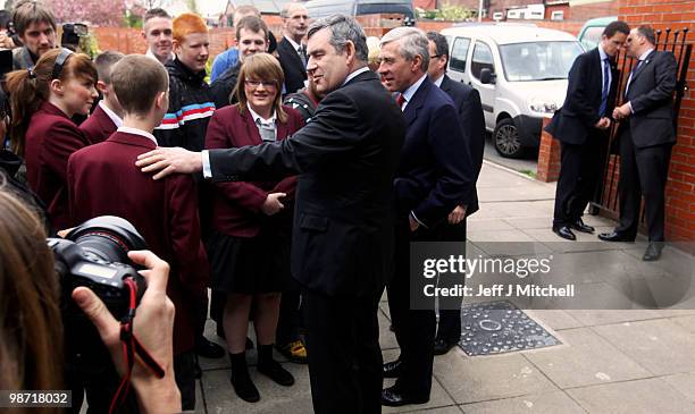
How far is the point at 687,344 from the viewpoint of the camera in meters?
4.13

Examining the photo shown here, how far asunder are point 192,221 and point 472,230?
4.43m

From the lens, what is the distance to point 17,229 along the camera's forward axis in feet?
3.43

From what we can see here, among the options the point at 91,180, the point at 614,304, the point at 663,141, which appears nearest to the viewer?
the point at 91,180

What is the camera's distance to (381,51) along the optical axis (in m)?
3.41

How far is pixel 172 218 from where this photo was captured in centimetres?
253

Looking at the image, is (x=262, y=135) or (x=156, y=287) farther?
(x=262, y=135)

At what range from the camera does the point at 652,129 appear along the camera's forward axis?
5.72 m

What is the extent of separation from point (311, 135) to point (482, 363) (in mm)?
2079

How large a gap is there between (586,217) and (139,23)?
3167cm

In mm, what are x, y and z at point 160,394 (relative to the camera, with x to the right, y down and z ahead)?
(-424, 426, 1385)

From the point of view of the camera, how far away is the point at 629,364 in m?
3.87

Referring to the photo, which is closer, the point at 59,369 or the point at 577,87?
the point at 59,369

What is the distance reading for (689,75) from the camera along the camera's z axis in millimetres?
5809

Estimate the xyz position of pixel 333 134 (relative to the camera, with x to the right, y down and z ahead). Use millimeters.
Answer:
(-60, -308, 2584)

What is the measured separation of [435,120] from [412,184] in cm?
38

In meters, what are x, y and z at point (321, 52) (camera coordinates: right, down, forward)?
(-0.11, -0.69, 2.74)

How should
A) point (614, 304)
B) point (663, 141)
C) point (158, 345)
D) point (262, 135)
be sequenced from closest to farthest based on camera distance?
point (158, 345) → point (262, 135) → point (614, 304) → point (663, 141)

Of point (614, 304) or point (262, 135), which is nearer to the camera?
point (262, 135)

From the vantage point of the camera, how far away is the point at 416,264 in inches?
141

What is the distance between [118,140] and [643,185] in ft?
16.4

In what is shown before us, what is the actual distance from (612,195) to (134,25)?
31723 millimetres

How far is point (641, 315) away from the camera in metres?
4.55
